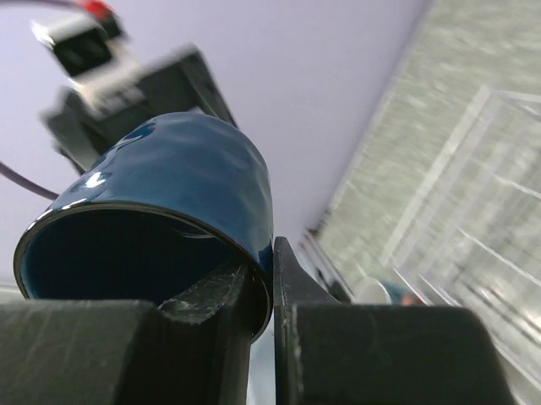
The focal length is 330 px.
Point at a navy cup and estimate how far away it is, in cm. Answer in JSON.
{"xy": [175, 202], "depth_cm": 10.4}
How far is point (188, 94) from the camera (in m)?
0.293
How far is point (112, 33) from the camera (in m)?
0.270
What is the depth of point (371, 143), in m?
0.767
